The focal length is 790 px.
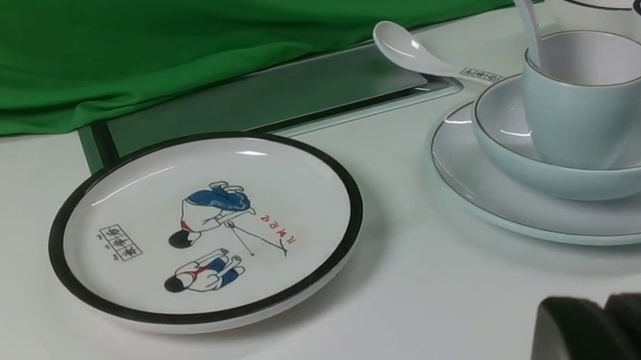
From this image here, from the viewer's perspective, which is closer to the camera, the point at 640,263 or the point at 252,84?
the point at 640,263

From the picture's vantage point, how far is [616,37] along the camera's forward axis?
49.0 centimetres

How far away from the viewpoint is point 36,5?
1.899 feet

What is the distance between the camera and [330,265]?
1.410ft

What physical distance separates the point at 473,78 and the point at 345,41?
12.6 centimetres

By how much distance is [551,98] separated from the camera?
0.46m

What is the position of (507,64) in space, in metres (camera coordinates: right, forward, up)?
(0.156, 0.663, 0.097)

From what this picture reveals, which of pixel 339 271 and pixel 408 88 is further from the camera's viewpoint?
pixel 408 88

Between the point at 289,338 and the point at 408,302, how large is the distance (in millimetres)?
70

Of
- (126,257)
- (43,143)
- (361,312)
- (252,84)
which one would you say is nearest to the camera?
(361,312)

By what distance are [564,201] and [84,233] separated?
0.974 feet

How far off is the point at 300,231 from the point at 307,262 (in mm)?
31

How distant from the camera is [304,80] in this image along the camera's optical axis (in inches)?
25.65

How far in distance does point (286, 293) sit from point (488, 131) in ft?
0.59

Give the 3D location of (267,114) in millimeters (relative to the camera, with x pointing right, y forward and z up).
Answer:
(-41, 608, 51)

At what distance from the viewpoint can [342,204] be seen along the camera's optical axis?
48.1 centimetres

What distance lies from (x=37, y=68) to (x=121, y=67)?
0.06 metres

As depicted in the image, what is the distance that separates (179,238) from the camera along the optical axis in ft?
1.58

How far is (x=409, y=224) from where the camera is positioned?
1.618ft

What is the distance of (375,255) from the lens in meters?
0.47

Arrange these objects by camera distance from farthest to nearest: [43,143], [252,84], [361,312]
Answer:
[252,84]
[43,143]
[361,312]

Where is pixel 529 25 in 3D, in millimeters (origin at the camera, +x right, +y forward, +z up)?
(123, 468, 91)

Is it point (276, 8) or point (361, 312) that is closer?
point (361, 312)
